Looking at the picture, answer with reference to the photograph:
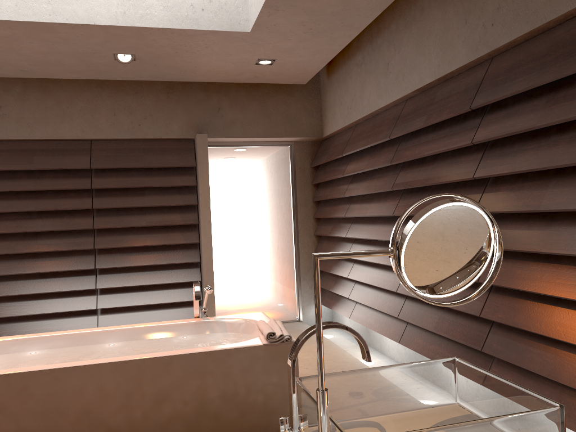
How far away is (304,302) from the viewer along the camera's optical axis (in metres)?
5.54

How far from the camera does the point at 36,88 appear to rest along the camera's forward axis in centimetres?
465

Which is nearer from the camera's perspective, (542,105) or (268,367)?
(542,105)

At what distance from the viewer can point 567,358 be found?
2210 millimetres

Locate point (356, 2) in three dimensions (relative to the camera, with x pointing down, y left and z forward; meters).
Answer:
(-1.35, -0.43, 3.15)

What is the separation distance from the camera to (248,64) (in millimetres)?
4312

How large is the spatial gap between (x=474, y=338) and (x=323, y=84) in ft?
10.8

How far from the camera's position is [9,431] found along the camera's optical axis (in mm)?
2325

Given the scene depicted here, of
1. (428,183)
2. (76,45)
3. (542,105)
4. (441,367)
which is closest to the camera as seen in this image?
(441,367)

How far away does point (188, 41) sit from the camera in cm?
370

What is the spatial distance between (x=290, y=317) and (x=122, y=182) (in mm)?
2295

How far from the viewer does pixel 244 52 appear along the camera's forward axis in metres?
4.00

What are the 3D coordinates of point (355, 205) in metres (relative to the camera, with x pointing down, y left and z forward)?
(-0.09, -0.61, 4.50)

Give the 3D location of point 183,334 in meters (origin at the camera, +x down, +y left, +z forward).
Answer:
(0.79, 0.69, 3.29)

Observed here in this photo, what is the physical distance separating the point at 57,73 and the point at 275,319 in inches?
127

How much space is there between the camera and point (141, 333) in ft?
10.6

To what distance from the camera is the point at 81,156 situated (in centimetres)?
473

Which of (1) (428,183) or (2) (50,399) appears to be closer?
(2) (50,399)

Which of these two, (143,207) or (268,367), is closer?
(268,367)

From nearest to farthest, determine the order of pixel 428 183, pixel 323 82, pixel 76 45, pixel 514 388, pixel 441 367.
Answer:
pixel 514 388 → pixel 441 367 → pixel 428 183 → pixel 76 45 → pixel 323 82

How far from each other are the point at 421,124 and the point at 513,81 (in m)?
0.84

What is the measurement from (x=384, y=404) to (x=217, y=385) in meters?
1.59

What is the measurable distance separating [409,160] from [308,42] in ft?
3.92
